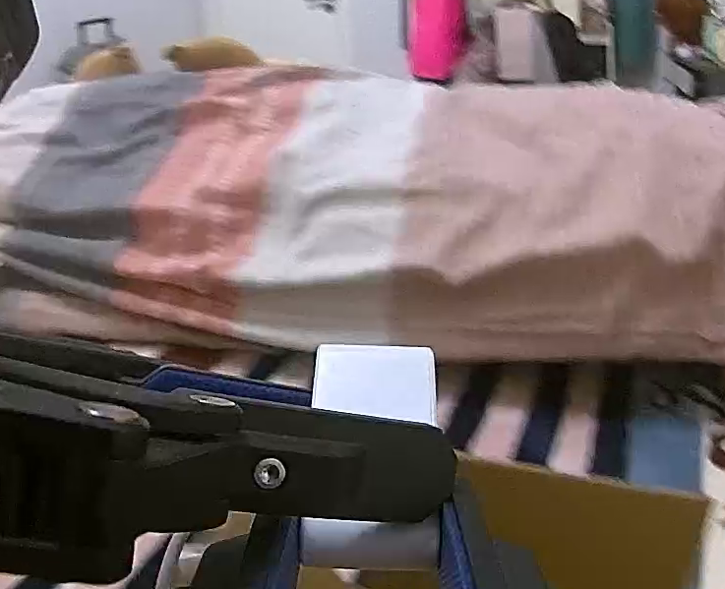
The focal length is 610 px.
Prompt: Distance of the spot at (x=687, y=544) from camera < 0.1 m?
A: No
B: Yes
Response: A: No

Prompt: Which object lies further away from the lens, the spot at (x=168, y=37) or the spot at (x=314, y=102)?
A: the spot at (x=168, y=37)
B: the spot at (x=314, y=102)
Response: A: the spot at (x=168, y=37)

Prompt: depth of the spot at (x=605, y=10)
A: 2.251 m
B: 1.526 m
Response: A: 2.251 m

